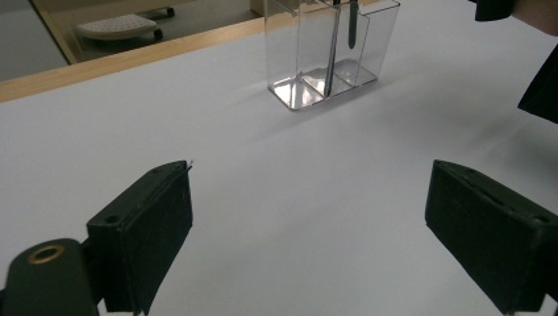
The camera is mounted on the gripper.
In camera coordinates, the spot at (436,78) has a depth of 13.6 inches.
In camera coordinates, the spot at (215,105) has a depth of 12.1 inches.
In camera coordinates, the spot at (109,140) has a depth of 10.7 inches.
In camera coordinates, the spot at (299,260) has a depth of 7.6 inches.
